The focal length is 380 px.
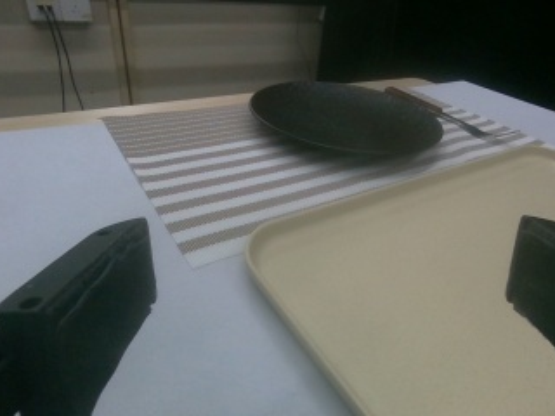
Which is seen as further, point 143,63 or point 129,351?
point 143,63

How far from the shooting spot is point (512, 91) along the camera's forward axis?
98.8 cm

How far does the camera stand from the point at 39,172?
294mm

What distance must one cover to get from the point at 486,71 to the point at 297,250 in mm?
1098

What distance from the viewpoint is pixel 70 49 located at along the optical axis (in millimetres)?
1231

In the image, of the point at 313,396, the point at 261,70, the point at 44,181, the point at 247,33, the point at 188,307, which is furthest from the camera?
the point at 261,70

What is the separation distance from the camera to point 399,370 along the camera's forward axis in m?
0.173

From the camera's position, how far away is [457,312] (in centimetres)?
20.5

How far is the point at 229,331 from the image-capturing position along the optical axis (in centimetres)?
18.7

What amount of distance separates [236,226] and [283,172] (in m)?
0.088

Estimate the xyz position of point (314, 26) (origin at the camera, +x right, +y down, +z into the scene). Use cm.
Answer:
(17.1, -82.7, 170.1)

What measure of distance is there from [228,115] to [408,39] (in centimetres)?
120.6

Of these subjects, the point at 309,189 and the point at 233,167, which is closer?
the point at 309,189

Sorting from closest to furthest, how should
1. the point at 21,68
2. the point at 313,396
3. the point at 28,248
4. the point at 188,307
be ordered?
1. the point at 313,396
2. the point at 188,307
3. the point at 28,248
4. the point at 21,68

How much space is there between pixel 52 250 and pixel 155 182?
91 mm

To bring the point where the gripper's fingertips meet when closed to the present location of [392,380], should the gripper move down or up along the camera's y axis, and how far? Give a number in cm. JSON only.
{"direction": "down", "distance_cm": 7.2}

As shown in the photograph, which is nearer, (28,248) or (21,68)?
(28,248)

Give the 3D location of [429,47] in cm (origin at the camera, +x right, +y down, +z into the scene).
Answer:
(52.6, -55.6, 127.7)

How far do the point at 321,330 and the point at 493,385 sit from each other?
83mm

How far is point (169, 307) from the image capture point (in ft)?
0.644

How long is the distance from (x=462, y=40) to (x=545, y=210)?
103.6 cm

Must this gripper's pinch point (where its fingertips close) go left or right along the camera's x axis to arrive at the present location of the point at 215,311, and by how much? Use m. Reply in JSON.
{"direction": "left", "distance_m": 0.046}

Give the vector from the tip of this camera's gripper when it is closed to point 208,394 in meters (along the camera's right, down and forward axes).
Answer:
(-0.043, 0.072, 0.047)

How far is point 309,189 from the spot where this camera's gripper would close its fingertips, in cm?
19.6

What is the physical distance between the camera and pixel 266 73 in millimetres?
1673

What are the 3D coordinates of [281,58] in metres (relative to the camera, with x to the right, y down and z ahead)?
(0.020, -0.675, 1.684)

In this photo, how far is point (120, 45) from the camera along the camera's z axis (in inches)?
51.79
